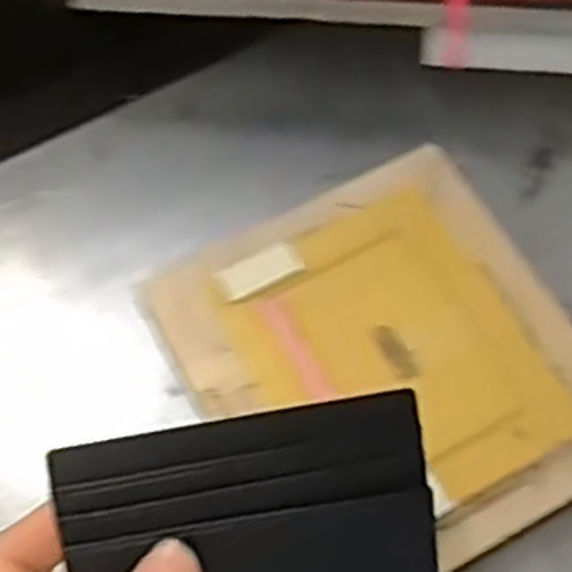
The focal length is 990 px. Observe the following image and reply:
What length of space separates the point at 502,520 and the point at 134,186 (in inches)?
9.52

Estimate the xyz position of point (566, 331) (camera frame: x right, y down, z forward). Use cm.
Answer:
(12.3, 2.0, 42.3)

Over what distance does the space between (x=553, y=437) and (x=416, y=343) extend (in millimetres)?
69

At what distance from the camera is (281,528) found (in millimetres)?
281

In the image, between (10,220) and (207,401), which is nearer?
(207,401)

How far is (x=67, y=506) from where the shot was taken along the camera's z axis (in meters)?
0.260

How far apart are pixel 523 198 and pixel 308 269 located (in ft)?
0.402

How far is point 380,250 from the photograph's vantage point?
437 millimetres

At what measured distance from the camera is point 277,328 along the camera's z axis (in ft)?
1.383

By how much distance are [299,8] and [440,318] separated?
15.5 cm

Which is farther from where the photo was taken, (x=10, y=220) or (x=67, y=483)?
(x=10, y=220)

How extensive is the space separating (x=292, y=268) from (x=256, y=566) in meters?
0.179

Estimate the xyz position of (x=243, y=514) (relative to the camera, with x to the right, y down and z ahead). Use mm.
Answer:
(-12, 63, 271)

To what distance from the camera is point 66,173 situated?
49.7 centimetres

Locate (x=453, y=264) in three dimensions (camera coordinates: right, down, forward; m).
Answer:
(0.074, -0.009, 0.430)

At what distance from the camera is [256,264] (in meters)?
0.437

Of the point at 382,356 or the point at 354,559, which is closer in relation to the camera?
the point at 354,559

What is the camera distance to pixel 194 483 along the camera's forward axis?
0.875 ft

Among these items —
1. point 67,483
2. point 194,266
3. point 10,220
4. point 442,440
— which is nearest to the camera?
point 67,483

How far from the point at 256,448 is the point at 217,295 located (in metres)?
0.168

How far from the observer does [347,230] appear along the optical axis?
0.444 meters

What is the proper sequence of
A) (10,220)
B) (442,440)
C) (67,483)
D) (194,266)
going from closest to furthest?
(67,483), (442,440), (194,266), (10,220)

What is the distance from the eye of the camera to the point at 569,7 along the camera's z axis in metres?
0.433
